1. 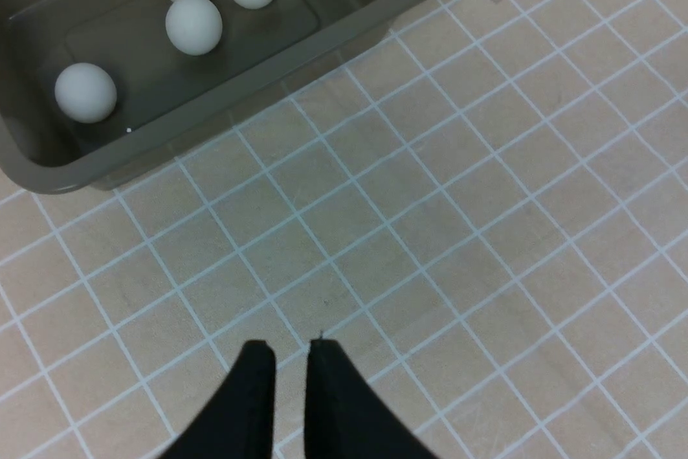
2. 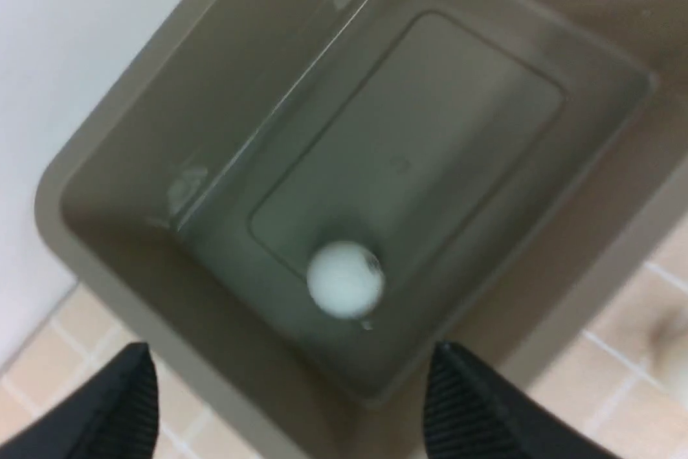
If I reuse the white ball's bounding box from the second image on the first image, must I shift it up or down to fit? Up.
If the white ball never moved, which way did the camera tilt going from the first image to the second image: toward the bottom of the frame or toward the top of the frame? Toward the top of the frame.
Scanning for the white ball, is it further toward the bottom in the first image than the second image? No.
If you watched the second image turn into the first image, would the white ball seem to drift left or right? Left.
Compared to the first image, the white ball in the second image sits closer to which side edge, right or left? Right.
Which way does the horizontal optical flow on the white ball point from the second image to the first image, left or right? Left.
